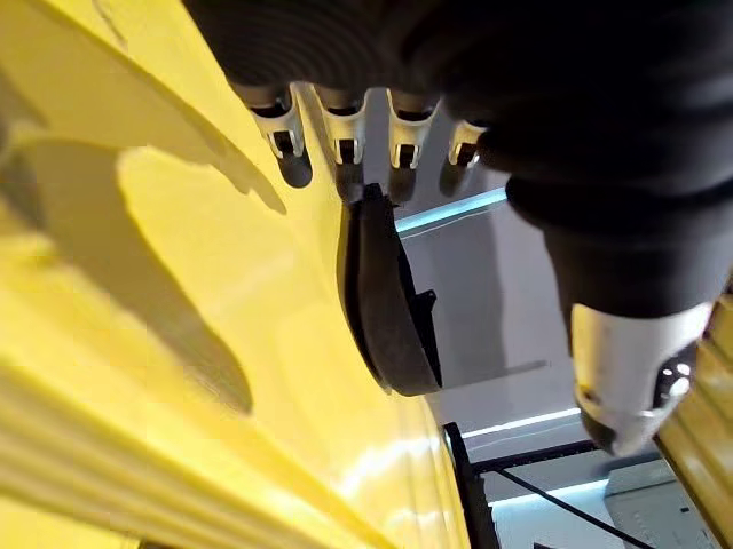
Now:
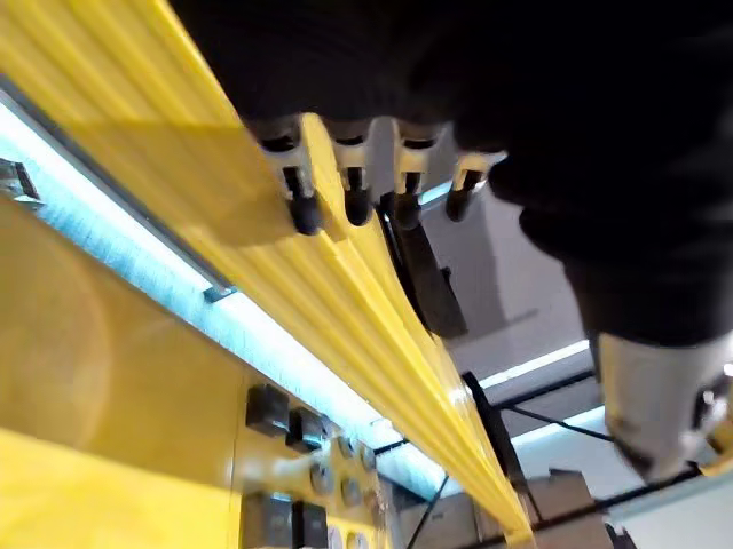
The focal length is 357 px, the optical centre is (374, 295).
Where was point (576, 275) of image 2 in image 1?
on the gripper
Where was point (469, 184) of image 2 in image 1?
on the gripper
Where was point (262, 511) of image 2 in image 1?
out of view
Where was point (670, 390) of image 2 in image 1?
on the gripper
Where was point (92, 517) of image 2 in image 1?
out of view
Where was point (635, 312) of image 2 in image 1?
on the gripper
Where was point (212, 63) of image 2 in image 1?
on the gripper
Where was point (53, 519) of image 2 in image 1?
out of view
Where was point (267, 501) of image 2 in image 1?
out of view
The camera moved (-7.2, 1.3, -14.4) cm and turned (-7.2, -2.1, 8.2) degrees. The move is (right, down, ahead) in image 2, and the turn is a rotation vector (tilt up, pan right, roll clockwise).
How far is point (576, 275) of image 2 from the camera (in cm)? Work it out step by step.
Same point in image 1: it moves with the camera, so can't triangulate
Estimated depth ≈ 7.9 cm
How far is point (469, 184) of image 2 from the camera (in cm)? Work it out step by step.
Same point in image 1: it moves with the camera, so can't triangulate
Estimated depth ≈ 14.0 cm
